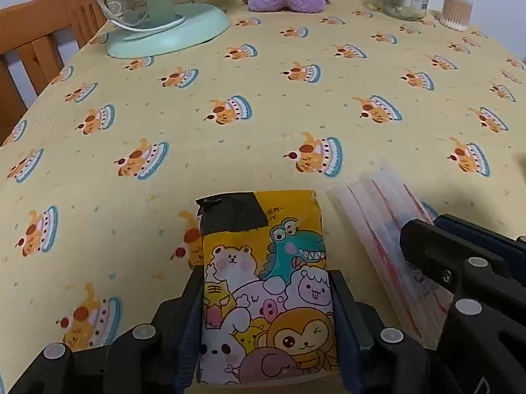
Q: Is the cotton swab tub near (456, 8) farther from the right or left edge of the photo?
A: Left.
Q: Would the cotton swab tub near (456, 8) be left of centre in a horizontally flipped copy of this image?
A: Yes.
